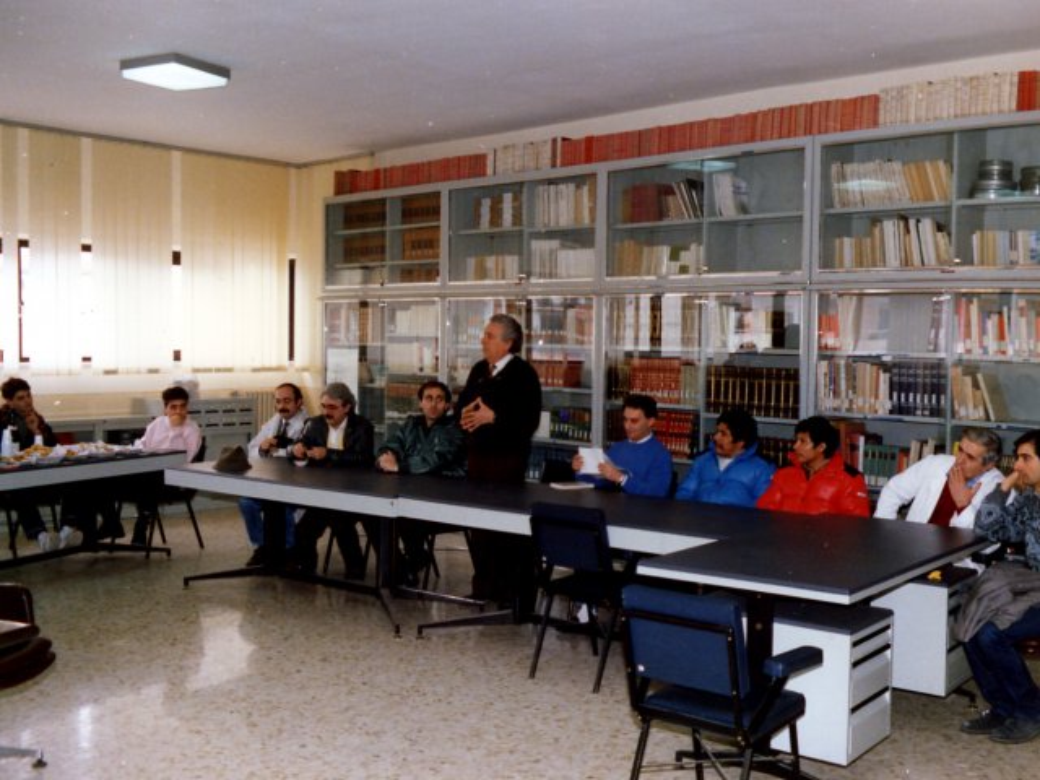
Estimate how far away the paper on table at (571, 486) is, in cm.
556.2
